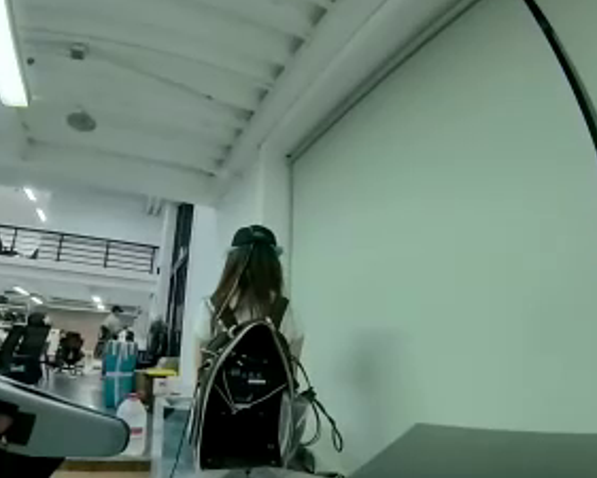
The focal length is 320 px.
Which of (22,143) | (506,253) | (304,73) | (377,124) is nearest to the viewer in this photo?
(506,253)

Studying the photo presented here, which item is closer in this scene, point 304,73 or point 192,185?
point 304,73

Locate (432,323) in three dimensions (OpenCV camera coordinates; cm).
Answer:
(50.1, 29.7, 113.2)

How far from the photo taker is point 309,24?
1.771 m

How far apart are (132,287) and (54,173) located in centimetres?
305.6

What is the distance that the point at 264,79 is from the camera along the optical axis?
2.161 metres

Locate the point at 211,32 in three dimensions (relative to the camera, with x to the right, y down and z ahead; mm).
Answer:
(-472, -1239, 1773)

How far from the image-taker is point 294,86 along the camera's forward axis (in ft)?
6.575

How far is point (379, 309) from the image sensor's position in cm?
138.2

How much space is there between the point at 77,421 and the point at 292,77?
2204 millimetres

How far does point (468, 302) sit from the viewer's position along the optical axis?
103.1 cm

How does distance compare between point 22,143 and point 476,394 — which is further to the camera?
point 22,143

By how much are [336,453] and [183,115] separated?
253.7cm

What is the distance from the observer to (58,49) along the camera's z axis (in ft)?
5.300

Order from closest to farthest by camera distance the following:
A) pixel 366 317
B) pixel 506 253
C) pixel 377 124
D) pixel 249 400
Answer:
pixel 249 400 → pixel 506 253 → pixel 366 317 → pixel 377 124

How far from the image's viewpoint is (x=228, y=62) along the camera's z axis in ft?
6.567

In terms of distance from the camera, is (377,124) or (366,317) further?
(377,124)

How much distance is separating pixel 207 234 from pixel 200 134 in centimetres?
110.2

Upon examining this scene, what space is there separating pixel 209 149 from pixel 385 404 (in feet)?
8.330

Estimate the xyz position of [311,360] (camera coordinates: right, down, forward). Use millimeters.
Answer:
(82, 669, 1705)

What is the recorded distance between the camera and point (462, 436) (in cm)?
36.2

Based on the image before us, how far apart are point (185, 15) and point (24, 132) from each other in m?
1.811

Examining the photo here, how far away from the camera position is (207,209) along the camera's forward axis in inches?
142.37
